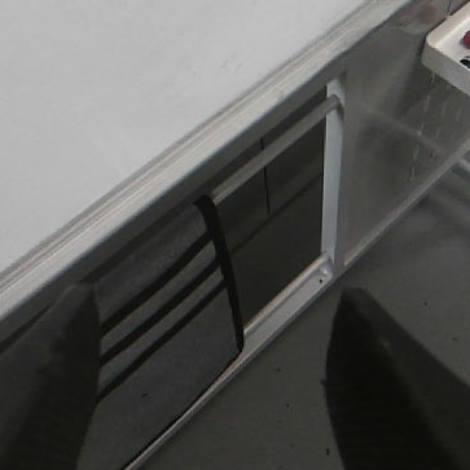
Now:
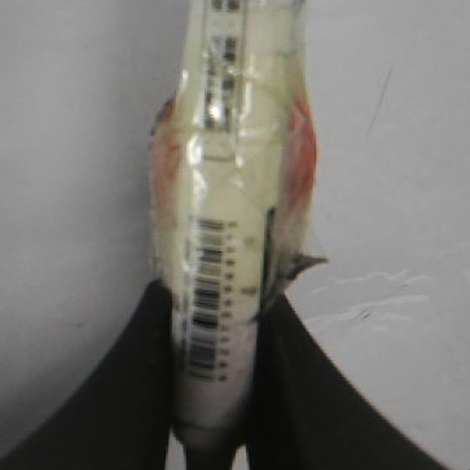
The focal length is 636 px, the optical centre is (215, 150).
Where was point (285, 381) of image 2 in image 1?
on the gripper
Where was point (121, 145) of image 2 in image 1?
out of view
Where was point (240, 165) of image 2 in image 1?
out of view
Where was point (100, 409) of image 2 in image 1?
on the gripper
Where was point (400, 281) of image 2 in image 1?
out of view
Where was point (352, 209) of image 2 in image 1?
out of view
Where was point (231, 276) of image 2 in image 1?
out of view
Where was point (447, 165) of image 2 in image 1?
out of view
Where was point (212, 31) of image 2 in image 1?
out of view
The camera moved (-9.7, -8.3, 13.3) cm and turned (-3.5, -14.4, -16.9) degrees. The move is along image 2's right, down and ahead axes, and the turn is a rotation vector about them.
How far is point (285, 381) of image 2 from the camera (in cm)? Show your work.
Same point in image 1: it moves with the camera, so can't triangulate
Depth ≈ 8.2 cm
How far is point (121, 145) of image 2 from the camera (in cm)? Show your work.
Same point in image 1: out of view, so can't triangulate
Depth ≈ 13.8 cm
